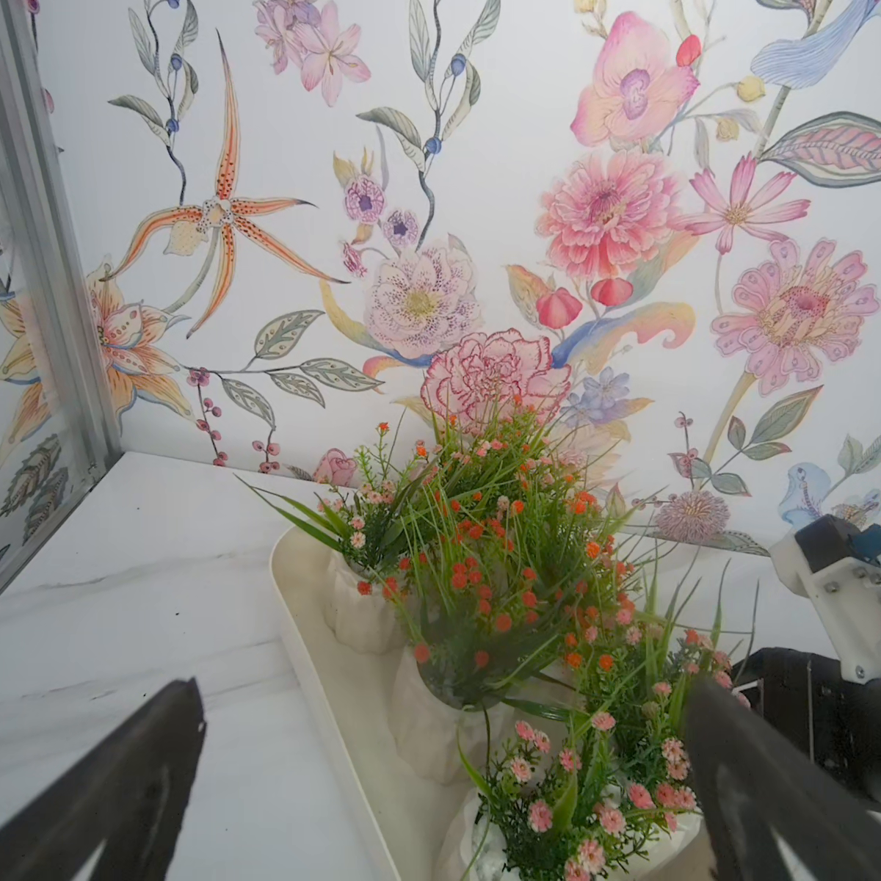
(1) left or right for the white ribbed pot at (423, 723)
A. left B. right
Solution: A
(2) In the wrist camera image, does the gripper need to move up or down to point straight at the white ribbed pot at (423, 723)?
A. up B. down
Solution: B
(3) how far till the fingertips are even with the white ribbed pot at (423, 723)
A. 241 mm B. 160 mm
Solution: B
